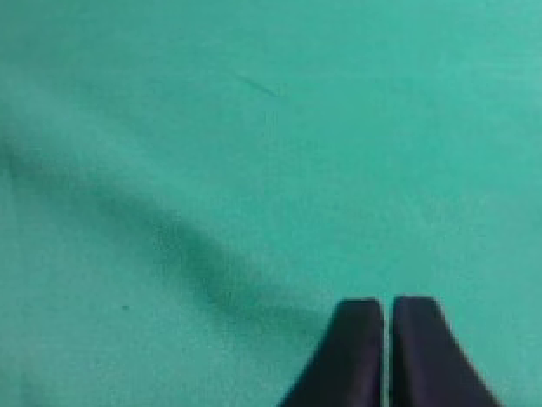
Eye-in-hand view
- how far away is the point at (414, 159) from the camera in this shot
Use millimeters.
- Approx. 304 millimeters.
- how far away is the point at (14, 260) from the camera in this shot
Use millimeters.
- Approx. 281 millimeters.
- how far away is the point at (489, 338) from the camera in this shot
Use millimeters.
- Approx. 257 millimeters.
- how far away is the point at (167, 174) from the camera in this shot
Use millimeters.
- Approx. 300 millimeters.
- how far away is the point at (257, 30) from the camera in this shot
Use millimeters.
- Approx. 356 millimeters.
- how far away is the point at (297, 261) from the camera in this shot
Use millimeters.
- Approx. 275 millimeters.
